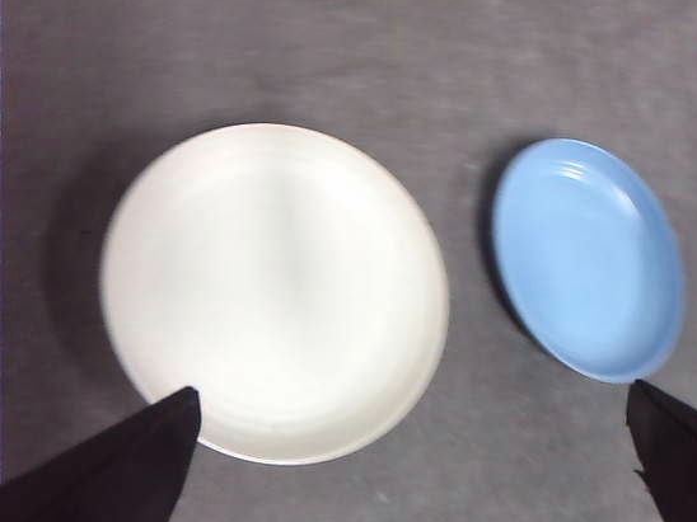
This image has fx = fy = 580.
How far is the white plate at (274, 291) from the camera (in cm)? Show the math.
True span ~ 20.7 cm
Edge pixels: (132, 185), (417, 398)
Apparent span = sqrt((417 - 132)**2 + (398 - 185)**2) = 356 px
Depth = focal length * true span / apparent span = 580 * 20.7 / 356 = 33.7 cm
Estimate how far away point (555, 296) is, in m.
0.459
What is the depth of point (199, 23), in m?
0.379
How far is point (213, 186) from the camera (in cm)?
35.1
